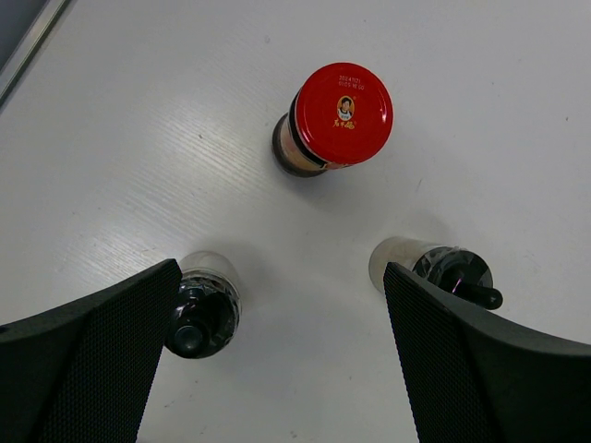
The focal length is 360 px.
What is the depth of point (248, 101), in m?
0.349
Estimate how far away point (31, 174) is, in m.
0.317
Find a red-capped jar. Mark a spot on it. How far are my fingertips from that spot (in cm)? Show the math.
Where the fingertips would meet: at (279, 266), depth ≈ 14.9 cm
Red-capped jar: at (337, 124), depth ≈ 23.2 cm
Ahead = object depth - fingertip depth = 23.2 - 14.9 = 8.3 cm
Right of the fingertips ≈ 3.4 cm
Down from the fingertips ≈ -8.2 cm
Total distance = √(ahead² + right² + down²) = √(8.3² + 3.4² + (-8.2)²) = 12.2 cm
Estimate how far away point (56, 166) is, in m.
0.320
